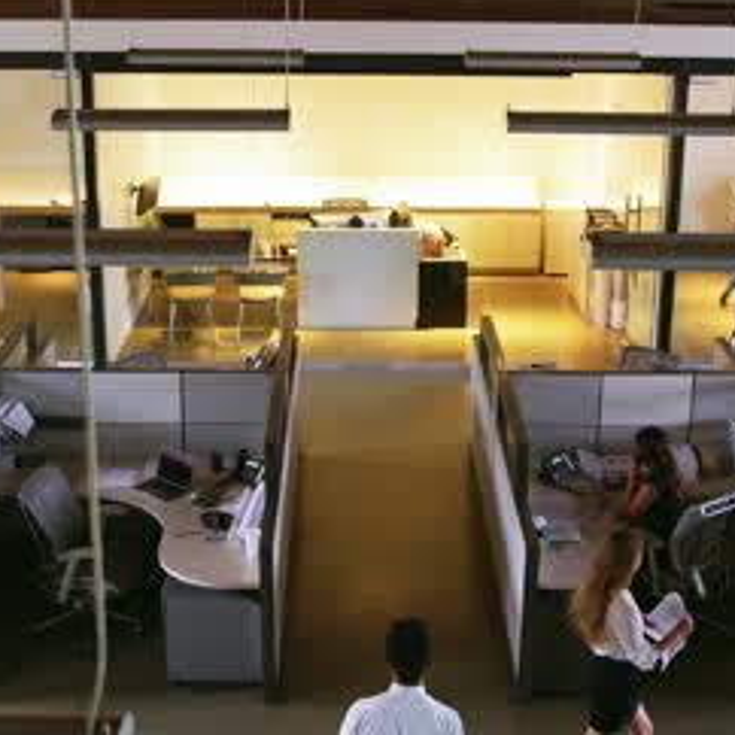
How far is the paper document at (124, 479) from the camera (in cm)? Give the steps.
Endpoints: (99, 478), (145, 476)
Real size ≈ 23.1 cm
Apparent size = √((145 - 99)² + (478 - 476)²) = 46 px
Focal length ≈ 1350 px
Distance = focal length × real size / apparent size = 1350 × 23.1 / 46 = 677.9 cm
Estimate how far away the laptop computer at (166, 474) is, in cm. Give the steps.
Endpoints: (137, 485), (193, 485)
Real size ≈ 27.8 cm
Apparent size = 193 - 137 = 56 px
Distance = focal length × real size / apparent size = 1350 × 27.8 / 56 = 670.2 cm
